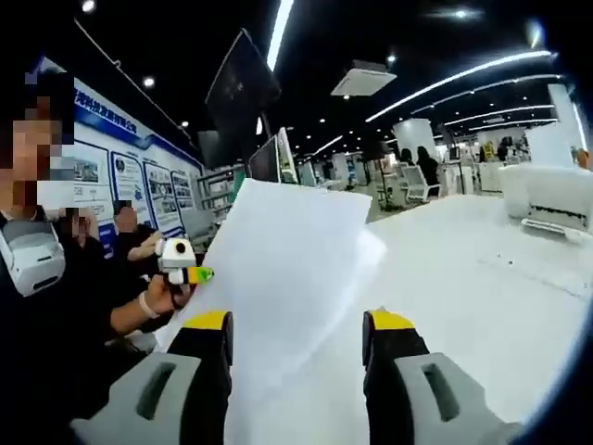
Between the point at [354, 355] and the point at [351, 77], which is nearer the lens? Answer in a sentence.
Comparing the point at [351, 77] and the point at [354, 355], the smaller distance from the camera belongs to the point at [354, 355].
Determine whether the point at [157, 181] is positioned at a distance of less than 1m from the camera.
no
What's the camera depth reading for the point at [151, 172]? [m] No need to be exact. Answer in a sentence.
The distance from the camera to the point at [151, 172] is 2.2m.
